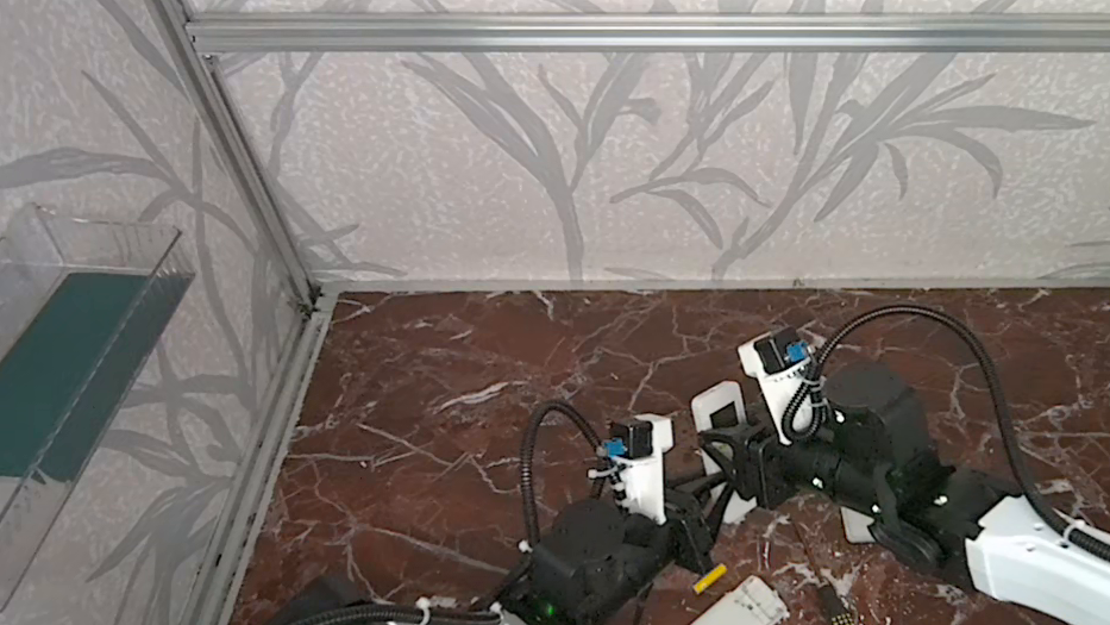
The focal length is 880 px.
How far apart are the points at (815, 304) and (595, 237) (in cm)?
32.4
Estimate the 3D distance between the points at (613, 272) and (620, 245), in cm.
4.9
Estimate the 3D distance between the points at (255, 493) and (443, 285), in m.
0.39
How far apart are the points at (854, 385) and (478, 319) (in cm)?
69.9
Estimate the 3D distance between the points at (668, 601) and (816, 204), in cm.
57.2
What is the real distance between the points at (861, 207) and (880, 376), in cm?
59.1
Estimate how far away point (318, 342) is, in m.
1.21
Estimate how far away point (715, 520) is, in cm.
81.3
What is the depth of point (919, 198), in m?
1.19
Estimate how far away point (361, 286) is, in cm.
128.3
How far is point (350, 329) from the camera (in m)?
1.22
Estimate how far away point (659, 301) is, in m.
1.24
